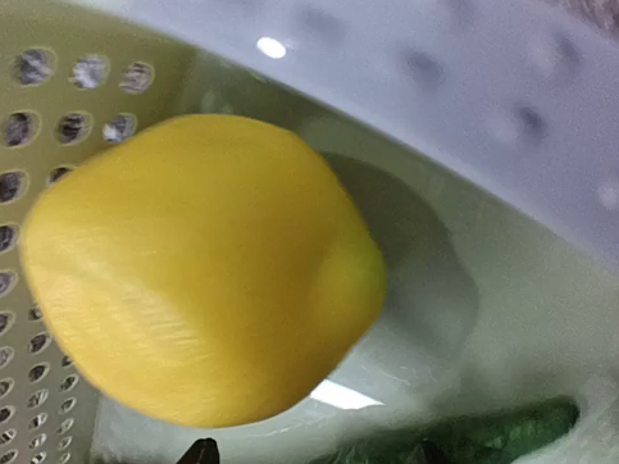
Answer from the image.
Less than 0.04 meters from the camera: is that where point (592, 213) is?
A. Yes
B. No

B. No

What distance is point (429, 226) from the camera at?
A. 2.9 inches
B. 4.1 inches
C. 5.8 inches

B. 4.1 inches

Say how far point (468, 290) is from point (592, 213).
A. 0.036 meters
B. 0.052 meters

A. 0.036 meters

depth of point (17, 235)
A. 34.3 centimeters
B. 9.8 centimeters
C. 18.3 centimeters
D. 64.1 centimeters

B. 9.8 centimeters

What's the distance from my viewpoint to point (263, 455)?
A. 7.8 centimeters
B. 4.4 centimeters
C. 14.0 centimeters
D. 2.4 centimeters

C. 14.0 centimeters

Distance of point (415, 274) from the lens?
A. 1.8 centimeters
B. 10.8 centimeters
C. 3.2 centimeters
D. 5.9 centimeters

B. 10.8 centimeters

